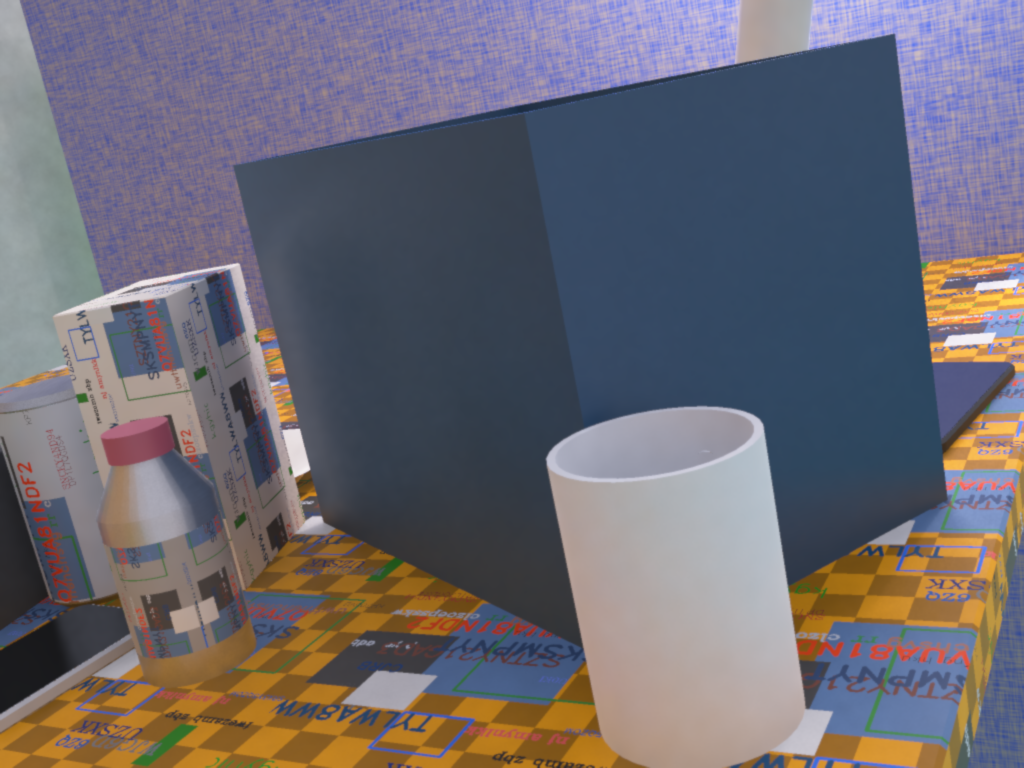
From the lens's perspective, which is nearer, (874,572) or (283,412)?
(874,572)

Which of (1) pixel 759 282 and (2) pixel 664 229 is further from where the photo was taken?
(1) pixel 759 282

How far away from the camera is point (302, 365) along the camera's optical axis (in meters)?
0.657

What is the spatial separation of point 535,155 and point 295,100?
1.034 metres

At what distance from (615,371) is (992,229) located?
749 millimetres

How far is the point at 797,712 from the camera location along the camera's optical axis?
397 millimetres

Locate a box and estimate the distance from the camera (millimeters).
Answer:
(201,390), 606 millimeters

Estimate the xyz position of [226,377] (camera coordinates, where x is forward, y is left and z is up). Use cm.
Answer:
(63.7, 15.8, 0.4)

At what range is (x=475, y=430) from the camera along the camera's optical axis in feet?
1.658

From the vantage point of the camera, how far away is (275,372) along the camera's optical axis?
1.203 meters

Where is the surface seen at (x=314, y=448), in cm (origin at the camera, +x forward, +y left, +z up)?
(68.1, 11.7, -3.8)

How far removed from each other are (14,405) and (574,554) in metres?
0.372

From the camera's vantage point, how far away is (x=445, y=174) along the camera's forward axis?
46.2cm

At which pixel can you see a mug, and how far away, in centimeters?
(680,585), 36.8 centimeters

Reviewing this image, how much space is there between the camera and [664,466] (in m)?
0.432

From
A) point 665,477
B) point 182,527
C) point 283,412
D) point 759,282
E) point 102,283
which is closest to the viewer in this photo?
point 665,477

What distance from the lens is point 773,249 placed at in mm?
476

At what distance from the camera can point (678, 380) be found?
0.455 m

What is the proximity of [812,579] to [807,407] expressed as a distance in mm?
76
